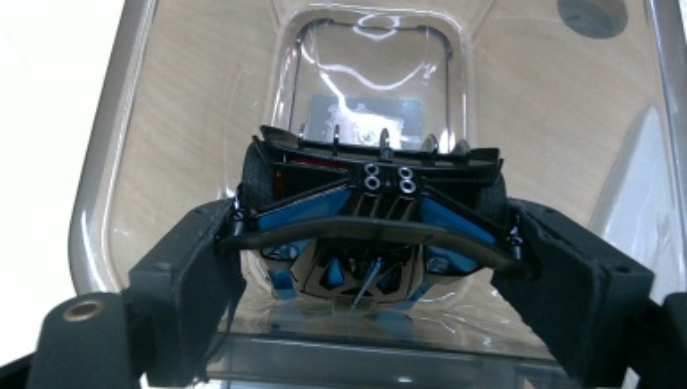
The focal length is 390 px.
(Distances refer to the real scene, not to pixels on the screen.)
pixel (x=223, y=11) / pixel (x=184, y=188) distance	13.0 cm
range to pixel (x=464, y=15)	27.3 cm
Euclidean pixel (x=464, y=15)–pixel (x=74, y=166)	27.8 cm
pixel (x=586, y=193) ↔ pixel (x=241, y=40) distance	24.3 cm
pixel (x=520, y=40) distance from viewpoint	26.9 cm
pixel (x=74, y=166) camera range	23.7 cm
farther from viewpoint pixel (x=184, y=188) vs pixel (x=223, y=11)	Pixel (x=223, y=11)
